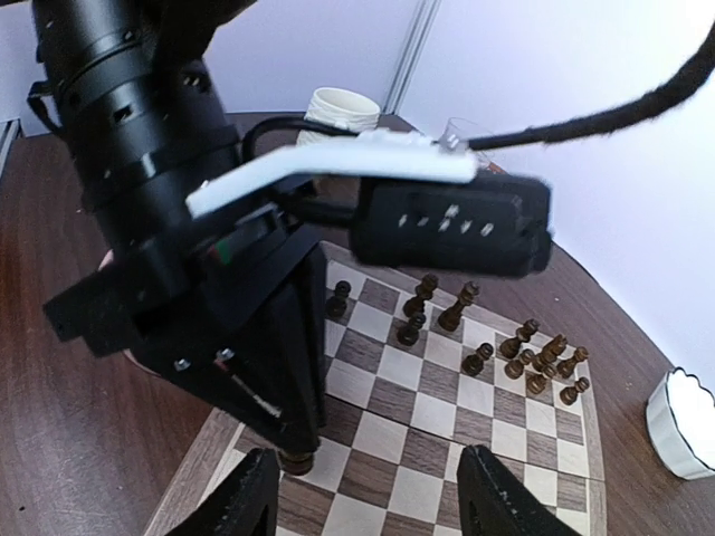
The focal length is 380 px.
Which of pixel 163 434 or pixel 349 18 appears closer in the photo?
pixel 163 434

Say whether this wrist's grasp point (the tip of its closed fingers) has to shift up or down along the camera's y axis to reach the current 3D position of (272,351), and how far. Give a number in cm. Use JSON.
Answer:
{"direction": "up", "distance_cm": 2.9}

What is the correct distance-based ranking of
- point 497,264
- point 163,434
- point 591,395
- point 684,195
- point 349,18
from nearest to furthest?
point 497,264
point 163,434
point 591,395
point 684,195
point 349,18

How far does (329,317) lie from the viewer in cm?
27.4

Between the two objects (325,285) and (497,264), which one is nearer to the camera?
(497,264)

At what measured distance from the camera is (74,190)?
31.4cm

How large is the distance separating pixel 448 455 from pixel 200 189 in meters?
0.21

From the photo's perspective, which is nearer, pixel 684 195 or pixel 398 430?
pixel 398 430

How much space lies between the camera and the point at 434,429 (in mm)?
229

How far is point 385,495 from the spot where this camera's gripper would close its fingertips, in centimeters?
12.2

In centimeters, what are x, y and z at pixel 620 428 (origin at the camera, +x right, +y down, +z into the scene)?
(26.4, 16.7, 30.2)

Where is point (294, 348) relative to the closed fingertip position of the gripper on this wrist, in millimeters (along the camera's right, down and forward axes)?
(-23, -28, 23)

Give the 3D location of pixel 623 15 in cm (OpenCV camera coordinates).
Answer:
(39.4, -37.8, 39.0)

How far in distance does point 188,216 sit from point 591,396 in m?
0.35

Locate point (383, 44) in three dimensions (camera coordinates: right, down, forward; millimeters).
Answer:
(42, -449, 682)

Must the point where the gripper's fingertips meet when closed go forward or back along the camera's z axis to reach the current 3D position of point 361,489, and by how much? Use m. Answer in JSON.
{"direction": "forward", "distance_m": 0.095}

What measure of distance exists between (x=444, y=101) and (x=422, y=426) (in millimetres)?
648

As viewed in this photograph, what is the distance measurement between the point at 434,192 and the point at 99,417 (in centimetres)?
23.4

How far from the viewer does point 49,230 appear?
26.8cm

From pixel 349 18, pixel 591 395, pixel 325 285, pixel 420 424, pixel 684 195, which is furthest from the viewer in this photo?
pixel 349 18

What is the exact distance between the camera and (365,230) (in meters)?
0.10

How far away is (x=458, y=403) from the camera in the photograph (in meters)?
0.25

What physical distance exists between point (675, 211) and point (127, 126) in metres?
0.61

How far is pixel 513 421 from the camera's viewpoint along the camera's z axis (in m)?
0.25

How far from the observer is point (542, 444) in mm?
239

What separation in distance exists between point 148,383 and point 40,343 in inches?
3.61

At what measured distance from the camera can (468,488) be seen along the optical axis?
0.09 meters
